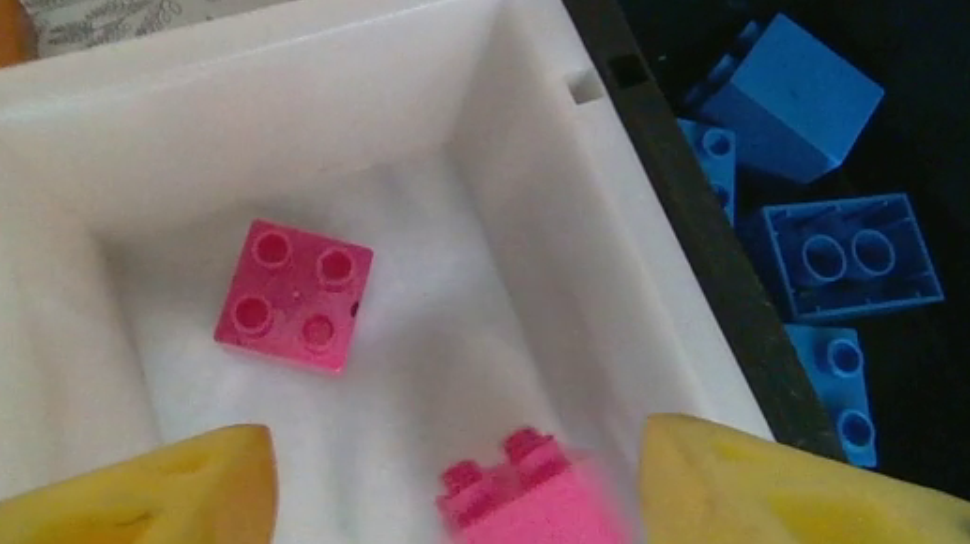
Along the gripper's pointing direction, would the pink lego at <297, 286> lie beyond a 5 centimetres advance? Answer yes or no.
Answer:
Yes
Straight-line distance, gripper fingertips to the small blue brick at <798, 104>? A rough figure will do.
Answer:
16 centimetres
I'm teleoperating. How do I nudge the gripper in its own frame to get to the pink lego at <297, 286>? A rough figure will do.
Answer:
4 centimetres to the left / 3 centimetres down / 8 centimetres forward
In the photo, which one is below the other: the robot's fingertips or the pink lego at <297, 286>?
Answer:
The robot's fingertips
